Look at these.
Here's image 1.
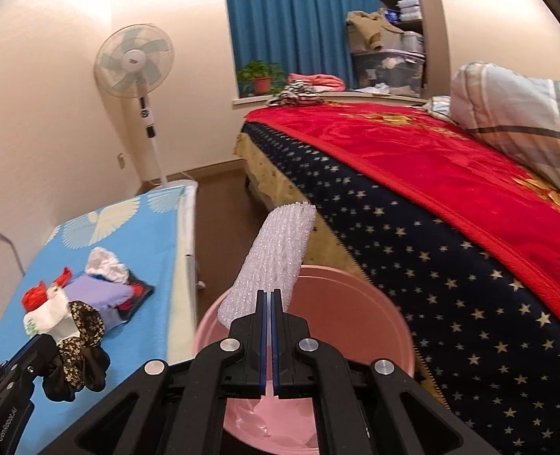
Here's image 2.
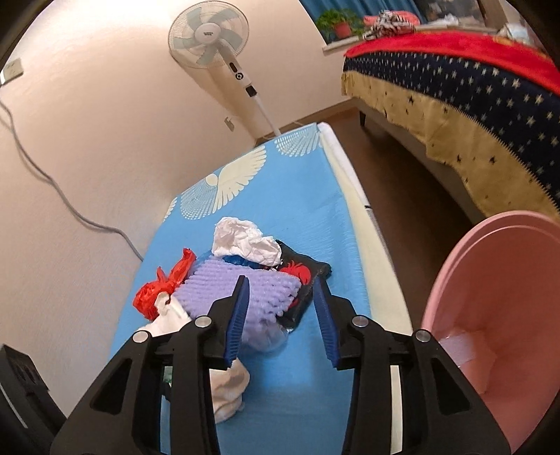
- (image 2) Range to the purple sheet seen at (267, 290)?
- around 6.5 inches
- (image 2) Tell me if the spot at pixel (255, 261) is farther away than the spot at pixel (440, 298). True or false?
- true
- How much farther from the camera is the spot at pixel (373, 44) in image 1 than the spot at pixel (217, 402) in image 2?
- 58.1 inches
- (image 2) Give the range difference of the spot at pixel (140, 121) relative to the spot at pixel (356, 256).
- around 13.4 inches
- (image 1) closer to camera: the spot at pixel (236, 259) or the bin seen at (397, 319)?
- the bin seen at (397, 319)
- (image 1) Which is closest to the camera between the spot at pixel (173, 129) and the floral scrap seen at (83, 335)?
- the floral scrap seen at (83, 335)
